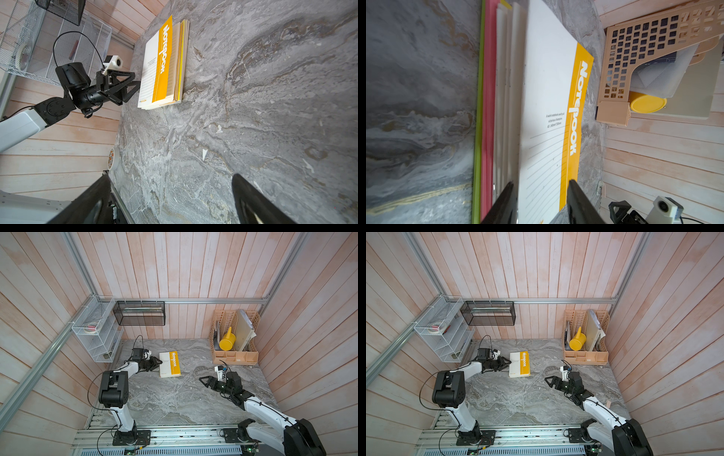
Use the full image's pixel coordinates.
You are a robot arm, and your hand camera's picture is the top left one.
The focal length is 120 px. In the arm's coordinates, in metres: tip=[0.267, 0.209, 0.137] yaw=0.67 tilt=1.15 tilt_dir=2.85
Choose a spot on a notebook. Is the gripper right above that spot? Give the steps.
Notebook: pixel (158, 66)
Spot straight below the gripper: (246, 174)
Error right in the image ≈ -0.164 m
Error up in the image ≈ 0.251 m
Image right, in the arm's axes = (cos(yaw), sin(yaw)) = (cos(0.67), sin(0.67)) = (0.784, 0.621)
Image up, in the arm's axes = (-sin(yaw), cos(yaw)) = (-0.621, 0.784)
Move = error right * image right + error up * image up = -0.164 * (0.784, 0.621) + 0.251 * (-0.621, 0.784) = (-0.284, 0.095) m
New position = tip + move = (0.267, 0.209) + (-0.284, 0.095) = (-0.017, 0.304) m
Length of the move = sqrt((-0.284)^2 + 0.095^2) = 0.299 m
Lined up (within 0.02 m)? 0.299 >= 0.02, so no
